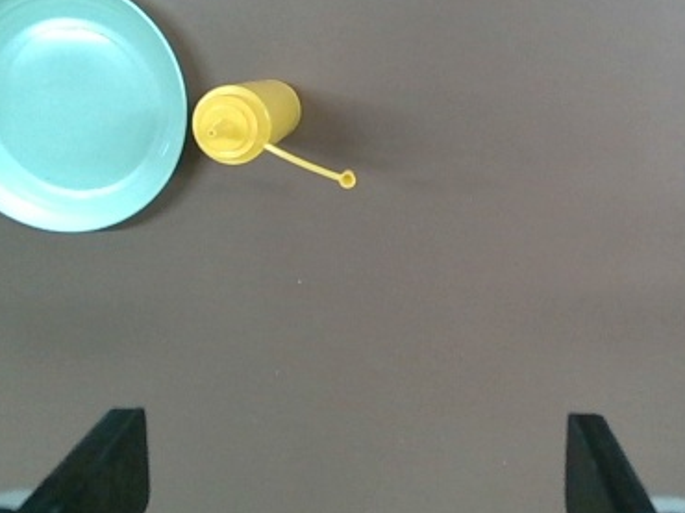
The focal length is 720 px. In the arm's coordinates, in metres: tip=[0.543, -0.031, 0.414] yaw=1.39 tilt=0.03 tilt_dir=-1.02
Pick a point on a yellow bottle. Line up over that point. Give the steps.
Yellow bottle: pixel (243, 119)
Where the gripper would land: (404, 171)
Gap right in the image ≈ -0.090 m
Gap up in the image ≈ 0.053 m
Image right, in the arm's axes = (cos(yaw), sin(yaw)) = (cos(1.39), sin(1.39)) = (0.180, 0.984)
Image up, in the arm's axes = (-sin(yaw), cos(yaw)) = (-0.984, 0.180)
Move = gap right × image right + gap up × image up = -0.090 × (0.180, 0.984) + 0.053 × (-0.984, 0.180) = (-0.068, -0.079) m
Target = tip + move = (0.543, -0.031) + (-0.068, -0.079) = (0.475, -0.110) m
Length of the move = √((-0.068)² + (-0.079)²) = 0.104 m
Lined up before moving (within 0.02 m)? 0.104 ≥ 0.02, so no
